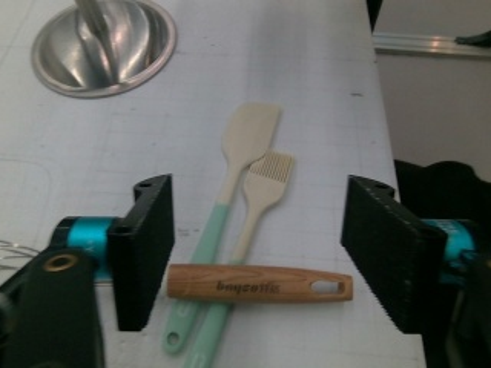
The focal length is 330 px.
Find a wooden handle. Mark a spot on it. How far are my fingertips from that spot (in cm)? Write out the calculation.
Where the fingertips would meet: at (255, 205), depth ~ 11.4 cm
Wooden handle: at (212, 282), depth ~ 20.8 cm
Ahead = object depth - fingertip depth = 20.8 - 11.4 = 9.4 cm
Right of the fingertips ~ -1.9 cm
Down from the fingertips ~ 5.4 cm
Total distance = sqrt(ahead**2 + right**2 + down**2) = sqrt(9.4**2 + (-1.9)**2 + 5.4**2) = 11.0 cm
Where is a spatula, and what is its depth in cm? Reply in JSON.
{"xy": [247, 134], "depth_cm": 28.5}
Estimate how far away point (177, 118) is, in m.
0.30
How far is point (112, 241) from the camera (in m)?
0.07
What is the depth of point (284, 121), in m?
0.29
